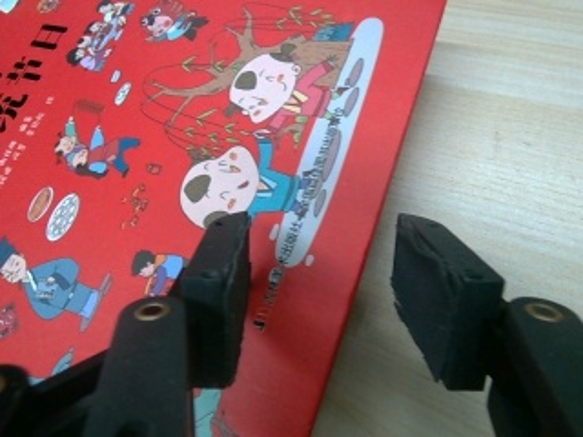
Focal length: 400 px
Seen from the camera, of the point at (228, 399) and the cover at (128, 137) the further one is the cover at (128, 137).
